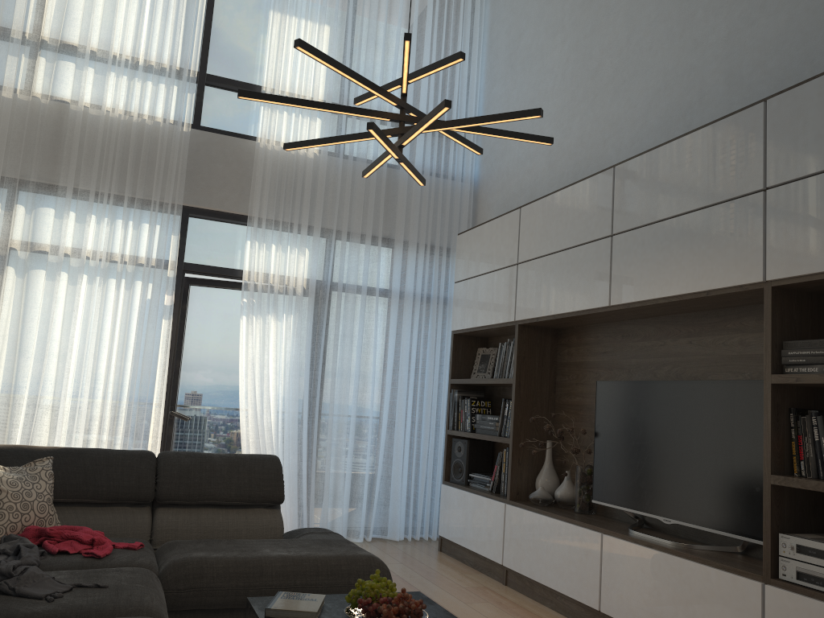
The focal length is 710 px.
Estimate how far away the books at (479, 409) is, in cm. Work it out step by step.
Endpoints: (474, 398), (474, 432)
Real size ≈ 25.3 cm
Size in the image = 432 − 398 = 34 px
Distance from the camera = focal length × real size / size in the image = 710 × 25.3 / 34 = 528.3 cm
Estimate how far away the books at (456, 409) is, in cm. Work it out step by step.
Endpoints: (457, 389), (457, 429)
Real size ≈ 31.3 cm
Size in the image = 429 − 389 = 40 px
Distance from the camera = focal length × real size / size in the image = 710 × 31.3 / 40 = 555.6 cm
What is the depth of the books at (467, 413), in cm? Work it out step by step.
Endpoints: (469, 397), (464, 431)
Real size ≈ 26.6 cm
Size in the image = √((469 − 464)² + (431 − 397)²) = 34 px
Distance from the camera = focal length × real size / size in the image = 710 × 26.6 / 34 = 555.5 cm
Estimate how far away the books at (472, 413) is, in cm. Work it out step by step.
Endpoints: (474, 398), (474, 432)
Real size ≈ 25.7 cm
Size in the image = 432 − 398 = 34 px
Distance from the camera = focal length × real size / size in the image = 710 × 25.7 / 34 = 536.7 cm
